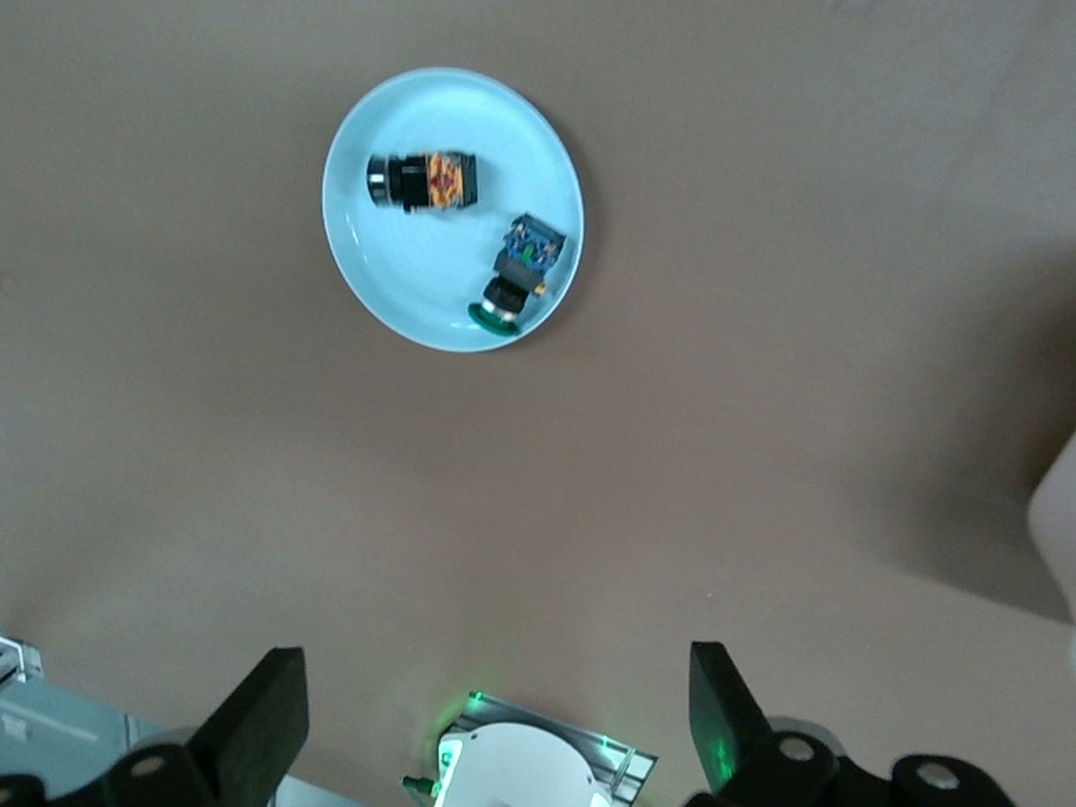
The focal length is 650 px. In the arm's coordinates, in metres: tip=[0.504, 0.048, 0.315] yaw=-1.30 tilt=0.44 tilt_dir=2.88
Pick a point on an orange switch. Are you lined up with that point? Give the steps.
Orange switch: pixel (446, 180)
Going straight down, the gripper lands at: (634, 293)
Gap right in the image ≈ -0.119 m
Gap up in the image ≈ 0.077 m
Image right, in the arm's axes = (cos(yaw), sin(yaw)) = (cos(-1.30), sin(-1.30)) = (0.267, -0.964)
Image up, in the arm's axes = (-sin(yaw), cos(yaw)) = (0.964, 0.267)
Move = gap right * image right + gap up * image up = -0.119 * (0.267, -0.964) + 0.077 * (0.964, 0.267) = (0.042, 0.135) m
New position = tip + move = (0.504, 0.048) + (0.042, 0.135) = (0.546, 0.183) m
Length of the move = sqrt(0.042^2 + 0.135^2) = 0.141 m
Lined up (within 0.02 m)? 0.141 >= 0.02, so no
